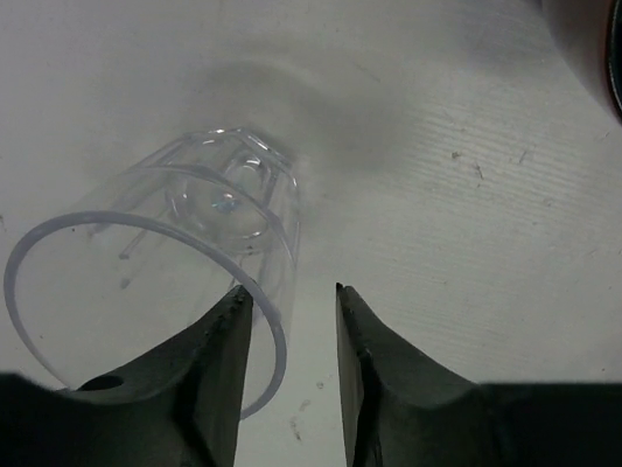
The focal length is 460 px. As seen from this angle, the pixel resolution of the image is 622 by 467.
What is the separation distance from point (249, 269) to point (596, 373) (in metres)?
0.184

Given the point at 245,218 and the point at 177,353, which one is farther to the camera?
the point at 245,218

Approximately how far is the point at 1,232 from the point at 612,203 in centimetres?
28.7

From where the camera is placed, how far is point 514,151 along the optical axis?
0.571ft

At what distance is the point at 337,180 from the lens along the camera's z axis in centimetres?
19.2

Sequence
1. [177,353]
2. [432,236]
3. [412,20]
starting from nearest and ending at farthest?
[177,353]
[412,20]
[432,236]

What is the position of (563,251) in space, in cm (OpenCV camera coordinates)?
(10.9, 0.8, 19.4)

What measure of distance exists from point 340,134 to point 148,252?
0.379 ft

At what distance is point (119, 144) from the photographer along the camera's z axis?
0.197m

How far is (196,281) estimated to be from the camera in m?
0.237

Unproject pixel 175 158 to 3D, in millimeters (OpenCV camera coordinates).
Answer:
(-58, -32, 195)

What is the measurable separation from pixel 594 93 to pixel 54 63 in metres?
0.188

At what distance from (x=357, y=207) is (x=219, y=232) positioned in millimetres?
64

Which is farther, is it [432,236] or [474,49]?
[432,236]

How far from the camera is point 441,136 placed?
0.175 metres

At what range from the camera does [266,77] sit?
0.173 meters

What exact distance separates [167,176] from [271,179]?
46mm

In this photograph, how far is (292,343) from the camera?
0.247m

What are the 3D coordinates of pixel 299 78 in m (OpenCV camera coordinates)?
(-0.004, -0.058, 0.172)

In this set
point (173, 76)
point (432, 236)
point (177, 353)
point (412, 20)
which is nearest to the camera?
point (177, 353)

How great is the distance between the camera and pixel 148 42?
172 millimetres

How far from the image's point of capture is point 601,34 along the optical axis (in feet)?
0.256
